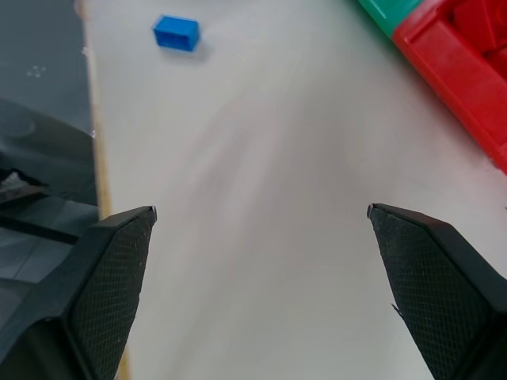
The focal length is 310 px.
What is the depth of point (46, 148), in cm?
40.5
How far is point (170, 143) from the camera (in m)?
0.211
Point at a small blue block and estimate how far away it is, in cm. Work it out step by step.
Location: (175, 33)
Opposite edges: (154, 30), (199, 37)
Apparent size = sqrt((199 - 154)^2 + (37 - 30)^2) = 46 px
Real size ≈ 3.5 cm
Distance from the camera = focal length * real size / apparent size = 310 * 3.5 / 46 = 23.6 cm
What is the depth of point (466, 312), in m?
0.060
